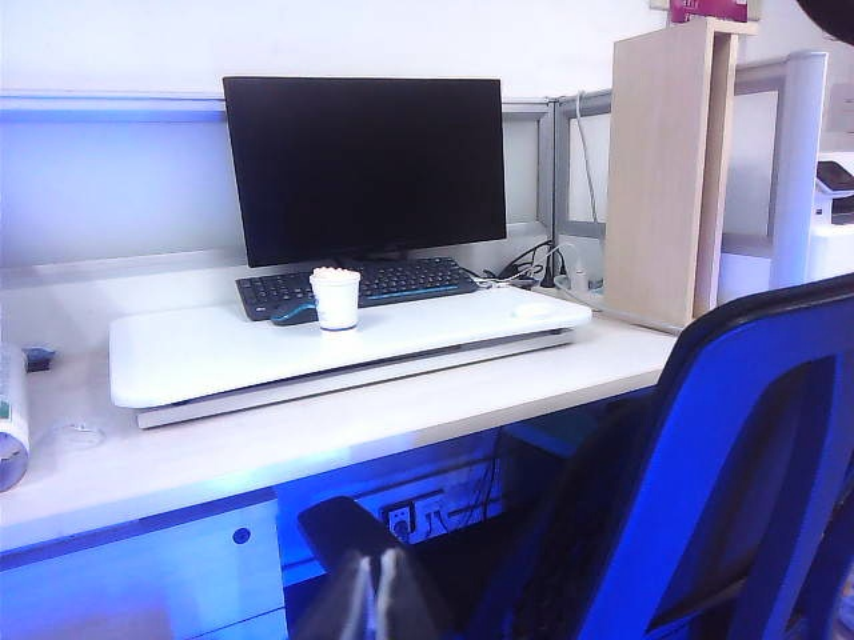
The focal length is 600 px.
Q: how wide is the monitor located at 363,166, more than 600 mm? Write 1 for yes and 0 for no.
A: 0
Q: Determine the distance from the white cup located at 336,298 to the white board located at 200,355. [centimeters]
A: 21.4 cm
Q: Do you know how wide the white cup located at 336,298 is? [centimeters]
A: 6.9 cm
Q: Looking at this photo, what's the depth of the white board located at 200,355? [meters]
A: 0.880 m
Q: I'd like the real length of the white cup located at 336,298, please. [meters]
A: 0.099 m
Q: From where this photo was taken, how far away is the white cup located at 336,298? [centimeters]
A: 93.9 cm
